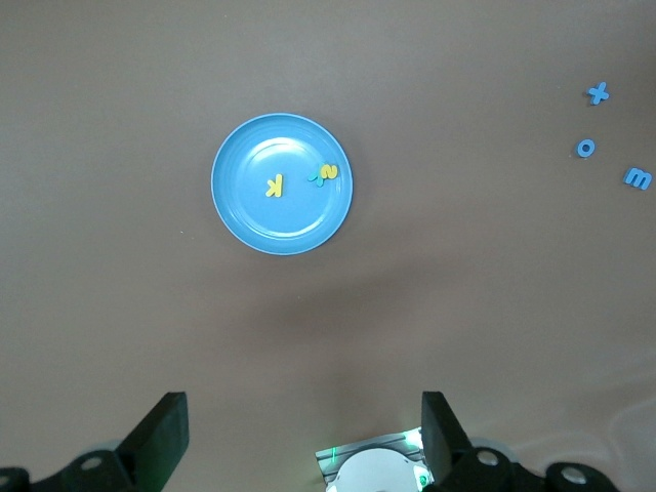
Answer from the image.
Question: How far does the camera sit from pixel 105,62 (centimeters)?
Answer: ~53.2 cm

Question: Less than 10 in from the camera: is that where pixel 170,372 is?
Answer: no

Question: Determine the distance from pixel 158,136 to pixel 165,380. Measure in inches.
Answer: ~15.3 in

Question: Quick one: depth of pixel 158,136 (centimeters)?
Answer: ~55.8 cm

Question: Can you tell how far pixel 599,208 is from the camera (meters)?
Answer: ~0.600 m

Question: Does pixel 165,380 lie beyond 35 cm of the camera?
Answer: yes

